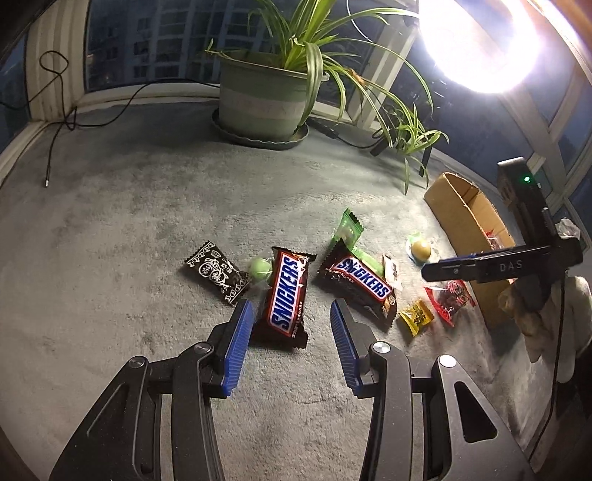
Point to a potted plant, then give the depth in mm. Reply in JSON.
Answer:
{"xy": [263, 96], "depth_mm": 226}

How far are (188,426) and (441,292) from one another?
259mm

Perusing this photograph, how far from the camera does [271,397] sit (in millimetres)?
127

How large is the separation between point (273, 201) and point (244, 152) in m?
0.092

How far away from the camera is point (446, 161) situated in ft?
1.776

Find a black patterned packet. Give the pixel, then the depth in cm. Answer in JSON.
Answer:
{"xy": [217, 272], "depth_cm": 16.1}

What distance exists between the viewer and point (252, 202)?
22.5 cm

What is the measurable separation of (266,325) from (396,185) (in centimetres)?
30.8

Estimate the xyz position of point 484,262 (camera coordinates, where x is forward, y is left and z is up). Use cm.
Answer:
(13.1, -15.2, -1.4)

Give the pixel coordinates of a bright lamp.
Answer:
(481, 41)

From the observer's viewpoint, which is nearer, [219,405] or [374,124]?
[219,405]

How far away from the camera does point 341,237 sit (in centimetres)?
20.5

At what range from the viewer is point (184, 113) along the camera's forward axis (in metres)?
0.303

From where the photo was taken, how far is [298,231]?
220 mm

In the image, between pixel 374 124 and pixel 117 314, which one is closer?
pixel 117 314

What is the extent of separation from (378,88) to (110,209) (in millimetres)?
385

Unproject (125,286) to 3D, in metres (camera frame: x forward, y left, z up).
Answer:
(0.138, 0.128, -0.032)

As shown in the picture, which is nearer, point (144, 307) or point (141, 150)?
point (144, 307)

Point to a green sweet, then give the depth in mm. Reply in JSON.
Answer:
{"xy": [260, 268], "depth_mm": 165}

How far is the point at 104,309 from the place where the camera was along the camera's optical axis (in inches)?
4.79

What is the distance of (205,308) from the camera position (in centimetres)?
15.2
